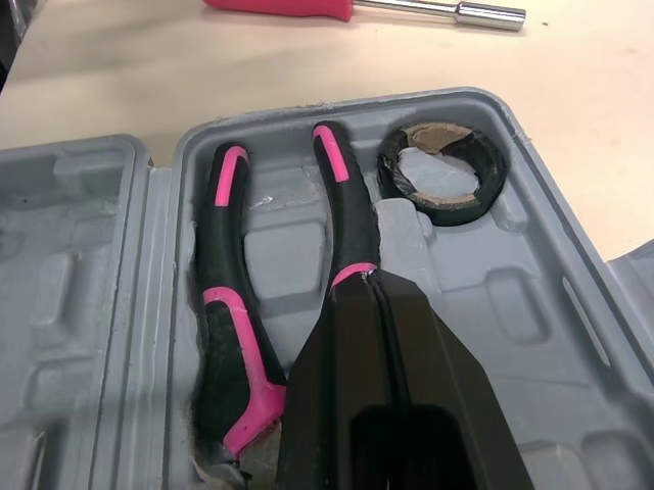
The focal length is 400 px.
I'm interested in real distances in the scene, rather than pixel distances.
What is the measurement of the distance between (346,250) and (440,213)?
0.126ft

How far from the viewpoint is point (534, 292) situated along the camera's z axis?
126 millimetres

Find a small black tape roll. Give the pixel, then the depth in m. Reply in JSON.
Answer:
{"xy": [444, 173], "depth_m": 0.145}

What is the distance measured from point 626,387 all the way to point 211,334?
0.109 metres

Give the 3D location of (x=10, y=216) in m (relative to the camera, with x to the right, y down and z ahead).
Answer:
(-0.123, -0.012, 0.152)

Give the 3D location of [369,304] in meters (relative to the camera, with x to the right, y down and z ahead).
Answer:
(0.008, 0.011, 0.076)

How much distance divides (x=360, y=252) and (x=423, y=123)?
0.068 meters

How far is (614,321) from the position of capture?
10.5 cm

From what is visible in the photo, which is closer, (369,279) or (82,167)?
(369,279)

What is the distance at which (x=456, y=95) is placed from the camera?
0.494 ft

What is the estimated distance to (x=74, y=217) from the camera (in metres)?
0.150

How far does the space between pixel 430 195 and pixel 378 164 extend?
0.073 feet

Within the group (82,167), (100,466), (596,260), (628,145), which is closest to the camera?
(100,466)

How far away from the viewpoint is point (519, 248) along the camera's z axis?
133 mm

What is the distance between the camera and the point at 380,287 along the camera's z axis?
0.085 metres

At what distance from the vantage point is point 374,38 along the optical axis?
0.728 ft

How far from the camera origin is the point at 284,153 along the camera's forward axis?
0.156 metres

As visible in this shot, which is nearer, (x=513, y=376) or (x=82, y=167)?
(x=513, y=376)
